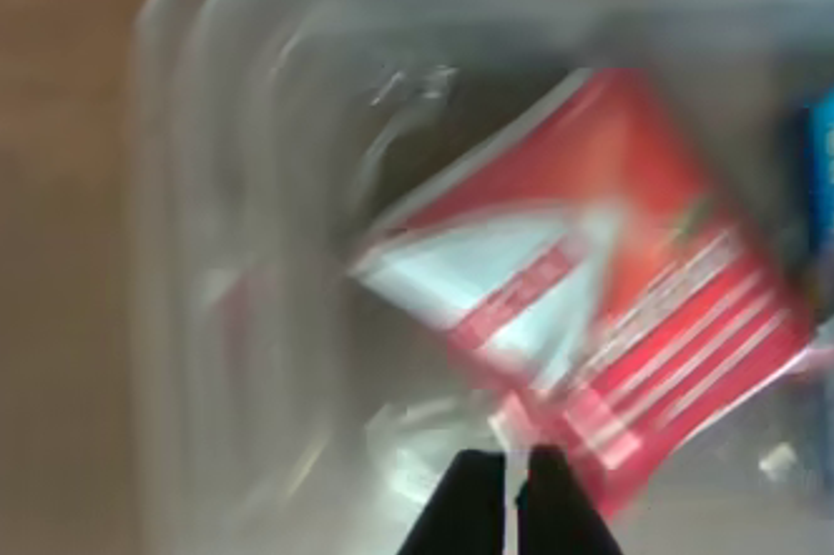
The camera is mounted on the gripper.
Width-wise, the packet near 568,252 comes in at 6.2 cm.
